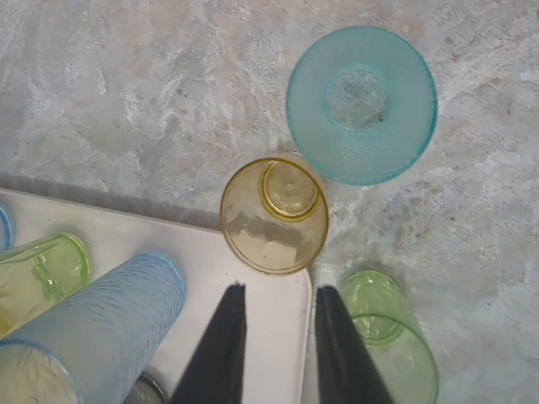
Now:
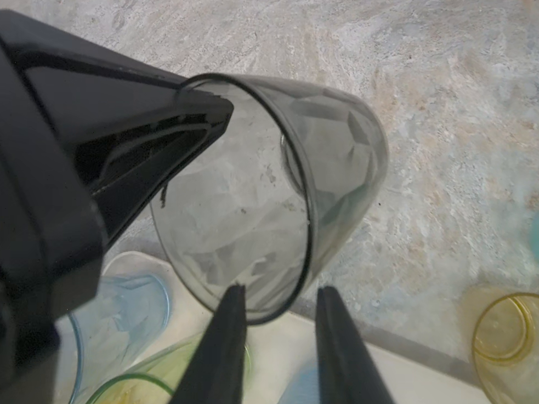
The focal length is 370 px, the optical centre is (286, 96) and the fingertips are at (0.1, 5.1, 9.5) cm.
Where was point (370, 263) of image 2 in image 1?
[182, 153]
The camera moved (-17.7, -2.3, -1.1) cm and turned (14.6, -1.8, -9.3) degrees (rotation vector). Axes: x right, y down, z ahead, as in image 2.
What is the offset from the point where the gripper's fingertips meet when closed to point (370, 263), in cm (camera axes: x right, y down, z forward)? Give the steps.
Match in image 1: (182, 153)
Lens distortion: small
With the camera's turn undone = (182, 153) rotated by (-14.6, 1.8, 9.3) degrees = (171, 236)
Shift in x = 171 − 370 = -199 px
Pixels from centre = 171 − 286 = -115 px
Depth = (focal length × move right − pixels from centre × move ahead) ÷ shift = (370 × (-17.7) − (-115) × (-1.1)) ÷ (-199) = (-6549 − 126.5) ÷ (-199) = -6675.5 ÷ (-199) = 33.5 cm
Right of the camera ≈ 7.7 cm
Down from the camera ≈ 14.2 cm
From the fingertips = (right, down, depth) − fingertips = (7.7, 14.2, 33.5) − (0.1, 5.1, 9.5) = (7.6, 9.1, 24.0) cm
Is that point where the fingertips would close? no
